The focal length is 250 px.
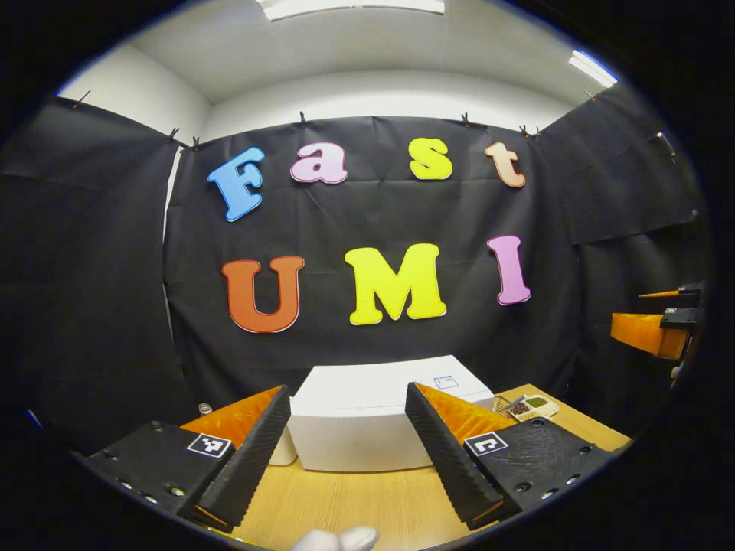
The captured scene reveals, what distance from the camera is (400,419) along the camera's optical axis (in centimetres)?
34.1

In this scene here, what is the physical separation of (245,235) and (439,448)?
88.9cm

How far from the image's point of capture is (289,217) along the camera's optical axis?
31.75 inches

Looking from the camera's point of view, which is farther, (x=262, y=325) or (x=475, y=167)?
(x=475, y=167)

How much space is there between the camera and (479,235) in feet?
2.794

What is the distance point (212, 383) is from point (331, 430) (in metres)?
0.662

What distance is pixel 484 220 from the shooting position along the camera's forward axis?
85.1 cm

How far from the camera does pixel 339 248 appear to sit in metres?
0.816

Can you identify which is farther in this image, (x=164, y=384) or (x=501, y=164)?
(x=501, y=164)

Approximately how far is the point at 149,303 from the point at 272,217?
578 mm

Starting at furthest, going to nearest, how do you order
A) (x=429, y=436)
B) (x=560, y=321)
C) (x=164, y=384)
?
1. (x=560, y=321)
2. (x=164, y=384)
3. (x=429, y=436)

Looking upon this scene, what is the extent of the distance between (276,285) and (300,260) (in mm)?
128

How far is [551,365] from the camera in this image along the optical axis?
0.775 m

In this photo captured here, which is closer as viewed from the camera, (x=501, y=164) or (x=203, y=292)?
(x=203, y=292)

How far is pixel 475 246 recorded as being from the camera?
85.4 centimetres

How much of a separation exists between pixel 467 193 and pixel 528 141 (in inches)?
21.25

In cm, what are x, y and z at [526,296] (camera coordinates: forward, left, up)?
(81.6, -62.7, -9.1)

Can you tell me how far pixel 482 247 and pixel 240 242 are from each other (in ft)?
2.920

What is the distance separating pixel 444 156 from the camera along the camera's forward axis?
0.876 m

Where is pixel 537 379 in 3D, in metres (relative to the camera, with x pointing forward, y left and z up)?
(0.776, -0.746, -0.503)

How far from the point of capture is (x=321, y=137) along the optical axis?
0.845m

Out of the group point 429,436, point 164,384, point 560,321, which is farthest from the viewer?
point 560,321

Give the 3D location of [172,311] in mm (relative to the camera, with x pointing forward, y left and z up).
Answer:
(681, 712, -147)
